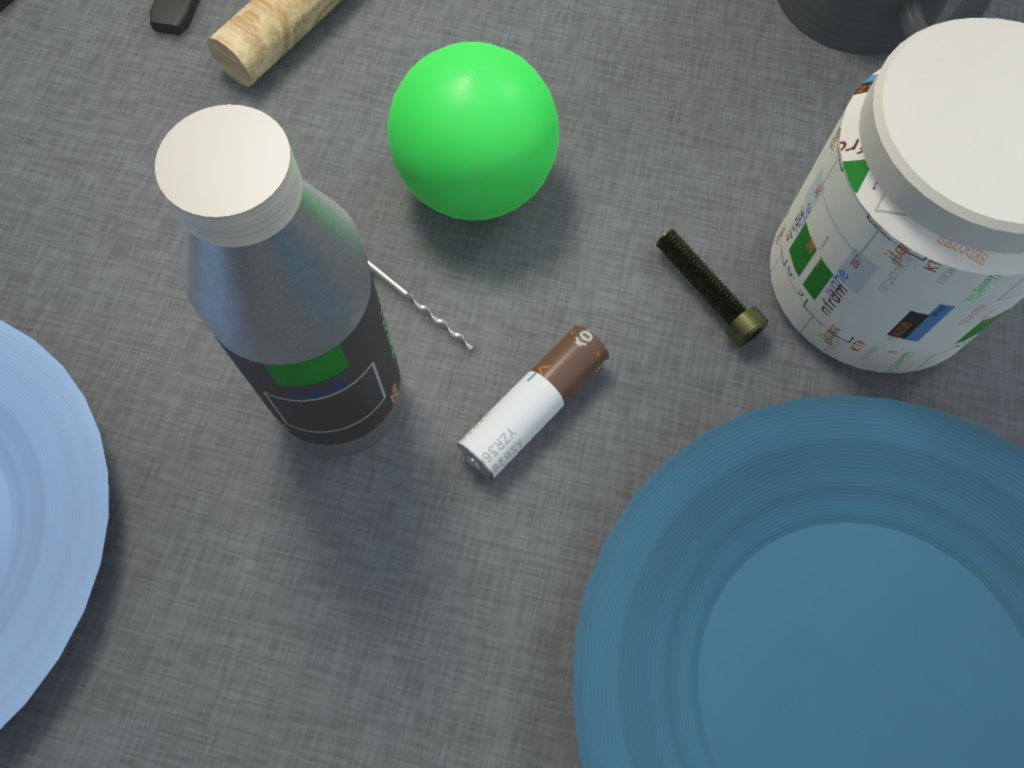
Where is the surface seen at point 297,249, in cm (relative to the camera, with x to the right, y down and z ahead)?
(-5.3, -3.3, 21.2)

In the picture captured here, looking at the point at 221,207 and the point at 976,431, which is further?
the point at 976,431

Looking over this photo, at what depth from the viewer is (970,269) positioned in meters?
0.261

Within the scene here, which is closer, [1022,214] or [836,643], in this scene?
[1022,214]

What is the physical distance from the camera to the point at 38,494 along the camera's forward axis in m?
0.310

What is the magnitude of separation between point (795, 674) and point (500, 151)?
20.9 cm

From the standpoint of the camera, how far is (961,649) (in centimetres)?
29.9

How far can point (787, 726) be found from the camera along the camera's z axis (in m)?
0.289

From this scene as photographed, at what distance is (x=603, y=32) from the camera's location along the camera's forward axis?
401mm

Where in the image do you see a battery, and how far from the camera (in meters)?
(533, 401), 0.315 meters

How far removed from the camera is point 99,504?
0.302 meters

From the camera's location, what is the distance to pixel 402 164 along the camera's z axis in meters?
0.326

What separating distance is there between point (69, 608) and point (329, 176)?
196 mm

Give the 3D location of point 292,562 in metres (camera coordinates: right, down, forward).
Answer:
(-0.079, 0.064, 0.311)

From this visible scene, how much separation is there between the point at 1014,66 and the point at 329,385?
0.755 ft

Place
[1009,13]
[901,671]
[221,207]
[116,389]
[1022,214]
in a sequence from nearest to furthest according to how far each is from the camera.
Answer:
[221,207] < [1022,214] < [901,671] < [116,389] < [1009,13]

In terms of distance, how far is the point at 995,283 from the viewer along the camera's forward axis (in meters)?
0.266

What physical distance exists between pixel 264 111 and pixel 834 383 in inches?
10.54
